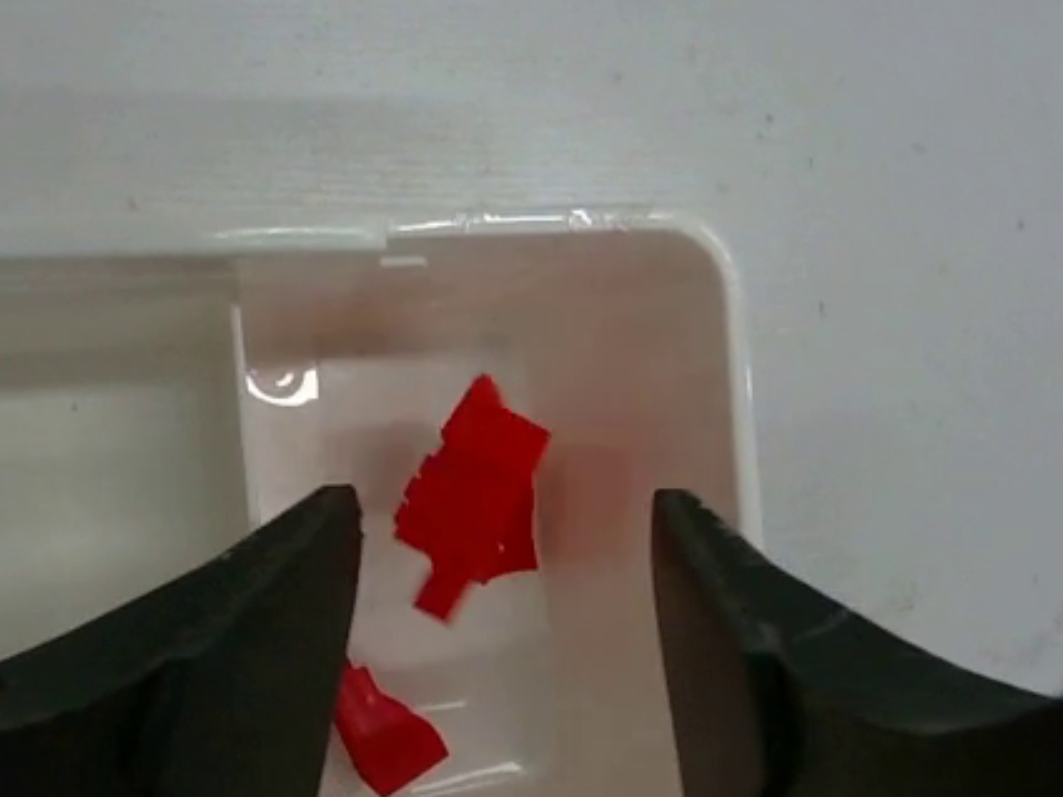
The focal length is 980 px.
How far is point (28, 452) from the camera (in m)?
0.22
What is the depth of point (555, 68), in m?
0.27
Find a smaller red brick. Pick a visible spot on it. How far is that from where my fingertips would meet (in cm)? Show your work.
Where the fingertips would meet: at (518, 509), depth: about 14.9 cm
Smaller red brick: at (384, 733), depth: about 23.1 cm
Ahead = object depth - fingertip depth = 23.1 - 14.9 = 8.2 cm
Right of the fingertips: about -3.5 cm
Down from the fingertips: about 6.2 cm
Straight-line distance = sqrt(ahead^2 + right^2 + down^2) = sqrt(8.2^2 + (-3.5)^2 + 6.2^2) = 10.9 cm
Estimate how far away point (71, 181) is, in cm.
22.8
